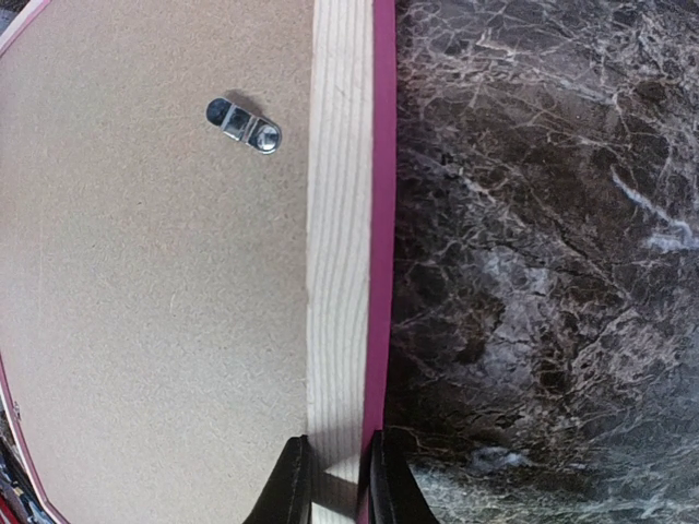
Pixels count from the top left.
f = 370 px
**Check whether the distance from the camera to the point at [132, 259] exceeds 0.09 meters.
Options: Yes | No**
Yes

